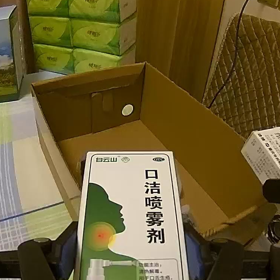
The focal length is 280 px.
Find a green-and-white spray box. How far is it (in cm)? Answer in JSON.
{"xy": [134, 225], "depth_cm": 13.8}
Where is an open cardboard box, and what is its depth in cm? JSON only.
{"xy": [187, 131], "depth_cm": 43.7}
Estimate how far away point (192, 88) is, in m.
1.048
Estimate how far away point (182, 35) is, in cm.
85.7
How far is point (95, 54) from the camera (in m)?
0.625
